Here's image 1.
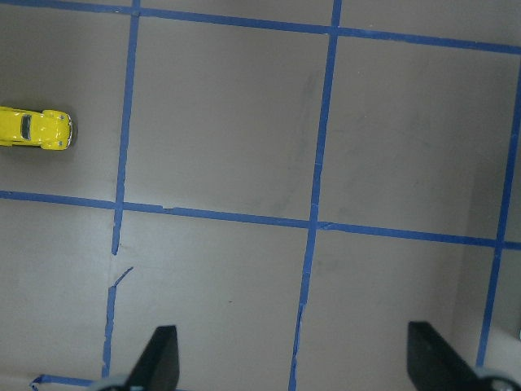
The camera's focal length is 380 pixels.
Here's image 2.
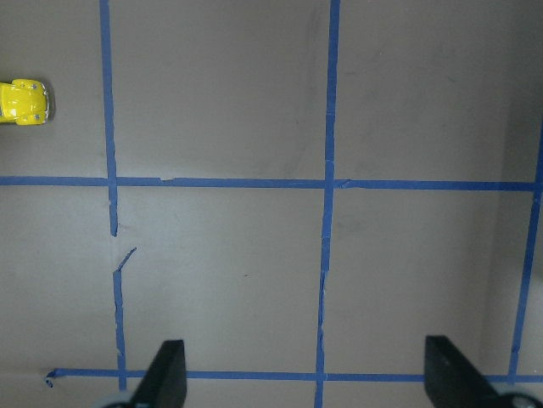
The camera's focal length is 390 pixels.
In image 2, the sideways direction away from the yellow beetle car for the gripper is right.
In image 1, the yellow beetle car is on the left.
